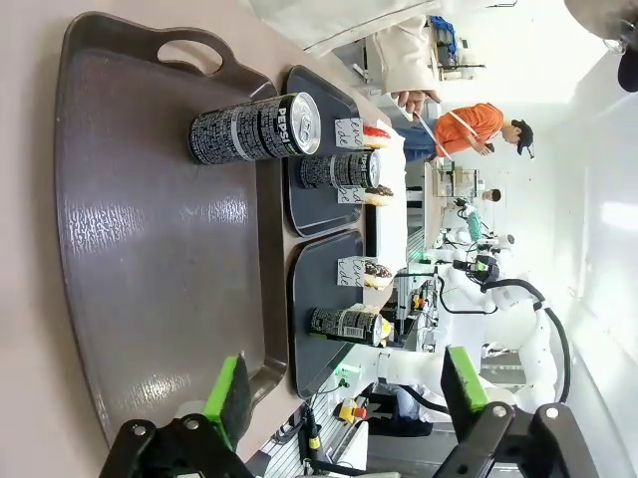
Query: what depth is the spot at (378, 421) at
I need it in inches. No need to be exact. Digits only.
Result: 134
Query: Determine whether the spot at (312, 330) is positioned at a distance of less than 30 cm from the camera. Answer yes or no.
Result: No.
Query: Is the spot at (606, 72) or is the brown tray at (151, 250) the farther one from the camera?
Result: spot at (606, 72)
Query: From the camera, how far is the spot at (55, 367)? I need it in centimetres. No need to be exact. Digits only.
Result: 19
